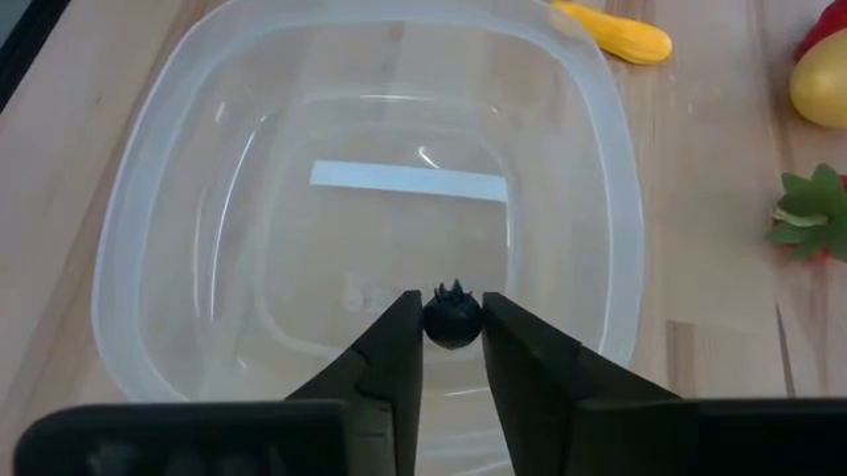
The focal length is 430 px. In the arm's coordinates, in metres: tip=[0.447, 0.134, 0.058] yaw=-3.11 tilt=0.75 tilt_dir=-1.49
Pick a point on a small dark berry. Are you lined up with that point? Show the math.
Small dark berry: pixel (450, 317)
Where the gripper would land if it went straight down: (463, 309)
Gap right in the picture ~ -0.003 m
Gap up in the picture ~ -0.003 m
Picture right, in the arm's axes = (cos(yaw), sin(yaw)) = (cos(-3.11), sin(-3.11)) = (-1.000, -0.032)
Picture up, in the arm's axes = (-sin(yaw), cos(yaw)) = (0.032, -1.000)
Move = gap right * picture right + gap up * picture up = -0.003 * (-1.000, -0.032) + (-0.003) * (0.032, -1.000) = (0.003, 0.003) m
New position = tip + move = (0.447, 0.134) + (0.003, 0.003) = (0.450, 0.137) m
Distance to move = sqrt(0.003**2 + 0.003**2) = 0.004 m
Lined up (within 0.02 m)? 0.004 < 0.02, so yes
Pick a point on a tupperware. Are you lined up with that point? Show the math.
Tupperware: pixel (174, 173)
Where the gripper would land if it went straight down: (463, 309)
Gap right in the picture ~ -0.128 m
Gap up in the picture ~ 0.077 m
Picture right, in the arm's axes = (cos(yaw), sin(yaw)) = (cos(-3.11), sin(-3.11)) = (-1.000, -0.032)
Picture up, in the arm's axes = (-sin(yaw), cos(yaw)) = (0.032, -1.000)
Move = gap right * picture right + gap up * picture up = -0.128 * (-1.000, -0.032) + 0.077 * (0.032, -1.000) = (0.130, -0.073) m
New position = tip + move = (0.447, 0.134) + (0.130, -0.073) = (0.577, 0.061) m
Distance to move = sqrt(0.130**2 + (-0.073)**2) = 0.149 m
Lined up (within 0.02 m)? 0.149 >= 0.02, so no
